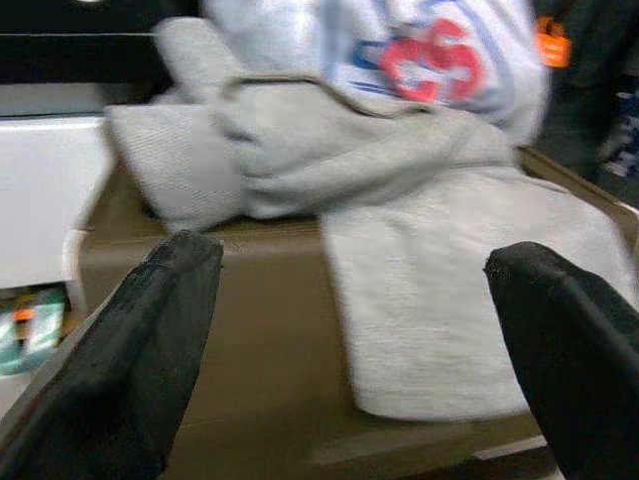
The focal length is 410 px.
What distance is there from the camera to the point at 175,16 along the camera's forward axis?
0.274m

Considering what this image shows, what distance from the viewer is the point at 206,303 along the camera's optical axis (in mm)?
92

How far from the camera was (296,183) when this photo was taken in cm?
20.9

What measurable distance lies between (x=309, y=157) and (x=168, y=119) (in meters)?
0.072

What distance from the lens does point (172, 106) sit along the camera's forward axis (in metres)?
0.208

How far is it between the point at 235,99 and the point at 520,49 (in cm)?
24.5

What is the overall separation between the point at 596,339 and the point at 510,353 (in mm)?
32

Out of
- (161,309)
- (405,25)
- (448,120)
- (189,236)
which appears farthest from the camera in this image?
(405,25)

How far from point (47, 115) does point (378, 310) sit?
287 millimetres

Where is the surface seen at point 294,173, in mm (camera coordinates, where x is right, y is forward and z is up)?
(-12, 206, 33)

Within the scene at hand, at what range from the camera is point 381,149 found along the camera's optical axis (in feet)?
0.723

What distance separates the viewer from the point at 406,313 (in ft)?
0.760

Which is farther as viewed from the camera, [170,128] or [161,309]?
[170,128]

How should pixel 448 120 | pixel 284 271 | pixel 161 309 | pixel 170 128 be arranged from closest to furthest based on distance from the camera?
pixel 161 309
pixel 170 128
pixel 284 271
pixel 448 120

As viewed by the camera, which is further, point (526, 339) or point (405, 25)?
point (405, 25)

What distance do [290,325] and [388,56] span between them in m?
0.208

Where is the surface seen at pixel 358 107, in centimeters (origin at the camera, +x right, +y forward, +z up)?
(2.1, 21.8, 7.1)

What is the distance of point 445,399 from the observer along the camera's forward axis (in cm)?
23.3

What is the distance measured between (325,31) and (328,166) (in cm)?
14.6

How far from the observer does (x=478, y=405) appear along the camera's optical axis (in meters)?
0.232

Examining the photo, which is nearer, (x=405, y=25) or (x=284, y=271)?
(x=284, y=271)

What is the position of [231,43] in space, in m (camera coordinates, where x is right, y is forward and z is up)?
(-0.063, 0.288, 0.140)

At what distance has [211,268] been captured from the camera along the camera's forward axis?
0.314 ft
